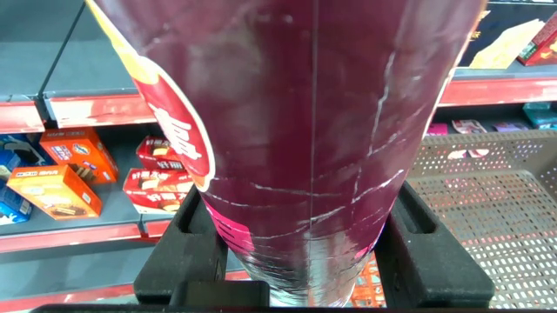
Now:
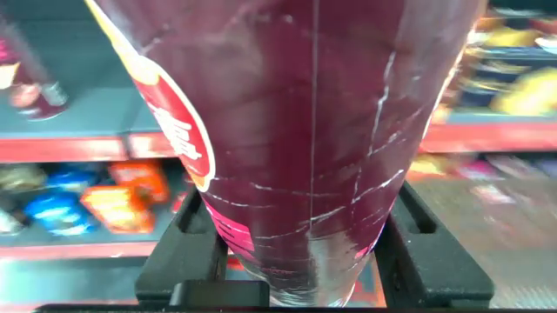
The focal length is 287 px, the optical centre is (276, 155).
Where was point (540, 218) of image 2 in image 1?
[504, 173]
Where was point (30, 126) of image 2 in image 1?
out of view
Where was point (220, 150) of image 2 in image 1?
on the gripper
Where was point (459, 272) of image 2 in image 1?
on the gripper
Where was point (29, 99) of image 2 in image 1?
out of view
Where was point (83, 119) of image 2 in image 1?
out of view
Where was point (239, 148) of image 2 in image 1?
on the gripper
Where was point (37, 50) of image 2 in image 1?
out of view
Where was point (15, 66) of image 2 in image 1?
out of view
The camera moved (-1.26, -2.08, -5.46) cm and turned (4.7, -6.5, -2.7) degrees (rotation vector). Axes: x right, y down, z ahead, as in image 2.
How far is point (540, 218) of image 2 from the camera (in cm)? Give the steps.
In image 1: (504, 173)
Lens distortion: small
Corrected for the turn = (504, 173) rotated by (-4.7, 6.5, 2.7) degrees = (564, 213)
Disparity in x = 564 - 540 = 24 px
Pixels from centre = 564 - 276 = 288 px
Depth = (focal length × move right - pixels from centre × move ahead) / disparity = (287 × (-1.26) - 288 × (-5.46)) / 24 = (-361.62 - (-1572.48)) / 24 = 1210.86 / 24 = 50.5 cm
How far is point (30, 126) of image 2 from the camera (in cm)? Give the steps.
In image 1: out of view, so can't triangulate
Depth ≈ 45.3 cm
